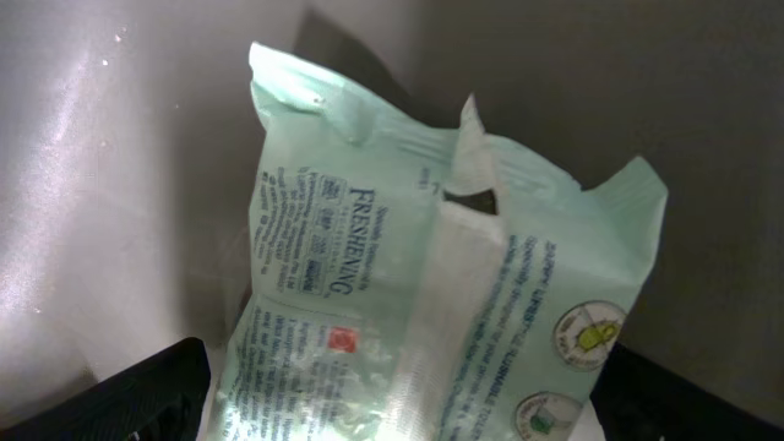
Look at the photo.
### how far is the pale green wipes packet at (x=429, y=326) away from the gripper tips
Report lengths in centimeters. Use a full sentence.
Measured at the fingertips, my distance to the pale green wipes packet at (x=429, y=326) is 2.5 cm.

